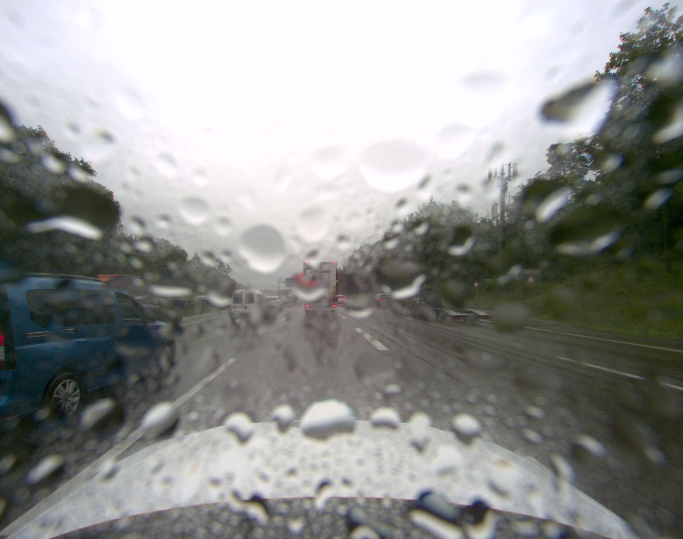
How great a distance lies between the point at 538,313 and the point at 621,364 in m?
15.2

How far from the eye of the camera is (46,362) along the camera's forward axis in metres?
3.35

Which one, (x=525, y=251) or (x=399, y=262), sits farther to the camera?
(x=399, y=262)

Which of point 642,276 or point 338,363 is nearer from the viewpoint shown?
point 642,276

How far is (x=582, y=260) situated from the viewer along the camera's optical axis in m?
50.8

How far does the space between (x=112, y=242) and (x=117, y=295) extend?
85.1m

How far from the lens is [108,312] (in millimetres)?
4607

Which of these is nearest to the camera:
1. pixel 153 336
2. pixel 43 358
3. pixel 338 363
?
pixel 43 358

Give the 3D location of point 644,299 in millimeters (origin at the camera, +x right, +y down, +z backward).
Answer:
(13556, 1427, -16414)

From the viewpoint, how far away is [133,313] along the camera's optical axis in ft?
17.9

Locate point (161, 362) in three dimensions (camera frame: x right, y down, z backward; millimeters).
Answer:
(-3504, 1785, -6156)

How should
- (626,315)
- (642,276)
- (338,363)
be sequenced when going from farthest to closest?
1. (338,363)
2. (642,276)
3. (626,315)

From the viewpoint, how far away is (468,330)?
16055mm

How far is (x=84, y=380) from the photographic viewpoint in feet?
13.1

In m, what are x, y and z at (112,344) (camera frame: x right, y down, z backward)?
(-3.36, 1.09, -4.61)

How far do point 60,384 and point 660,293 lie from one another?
21262 mm

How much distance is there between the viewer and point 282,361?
23.9ft

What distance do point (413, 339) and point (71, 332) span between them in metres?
9.51

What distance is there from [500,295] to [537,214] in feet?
119

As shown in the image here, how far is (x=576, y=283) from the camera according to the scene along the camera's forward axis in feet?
75.9

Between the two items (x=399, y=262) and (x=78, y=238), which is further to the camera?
(x=399, y=262)

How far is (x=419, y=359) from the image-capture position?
7877 millimetres

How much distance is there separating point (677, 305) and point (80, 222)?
63018 millimetres
